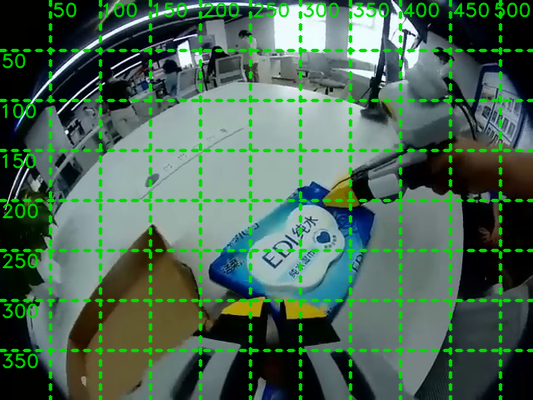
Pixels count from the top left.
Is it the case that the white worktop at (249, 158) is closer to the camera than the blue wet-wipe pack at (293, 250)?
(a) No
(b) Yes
a
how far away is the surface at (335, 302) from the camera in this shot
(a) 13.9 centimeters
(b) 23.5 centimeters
a
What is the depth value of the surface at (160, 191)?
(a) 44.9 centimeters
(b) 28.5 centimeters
b
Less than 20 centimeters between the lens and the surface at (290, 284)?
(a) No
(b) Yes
b
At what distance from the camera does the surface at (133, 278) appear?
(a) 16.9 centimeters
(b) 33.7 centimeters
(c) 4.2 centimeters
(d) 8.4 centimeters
a
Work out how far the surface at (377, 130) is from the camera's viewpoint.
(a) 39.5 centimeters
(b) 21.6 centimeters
a
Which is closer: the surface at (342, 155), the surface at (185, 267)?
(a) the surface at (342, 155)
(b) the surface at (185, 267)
b
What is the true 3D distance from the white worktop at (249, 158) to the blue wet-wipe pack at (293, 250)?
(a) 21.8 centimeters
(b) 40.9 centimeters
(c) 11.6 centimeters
a
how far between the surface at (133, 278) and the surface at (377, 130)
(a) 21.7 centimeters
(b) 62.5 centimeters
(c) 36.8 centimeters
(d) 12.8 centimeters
b
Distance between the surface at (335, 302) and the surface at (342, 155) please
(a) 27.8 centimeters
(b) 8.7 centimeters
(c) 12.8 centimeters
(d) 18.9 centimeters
a
